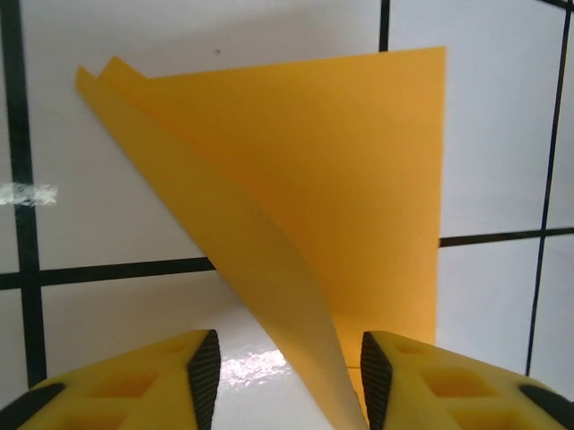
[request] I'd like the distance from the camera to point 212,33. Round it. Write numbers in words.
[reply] Nine centimetres.
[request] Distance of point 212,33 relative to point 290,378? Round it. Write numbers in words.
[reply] Eleven centimetres.
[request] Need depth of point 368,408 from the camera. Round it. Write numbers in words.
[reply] Eight centimetres.
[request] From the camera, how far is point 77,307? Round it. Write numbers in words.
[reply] Nine centimetres.
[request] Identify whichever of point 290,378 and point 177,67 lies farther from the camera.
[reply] Point 290,378.
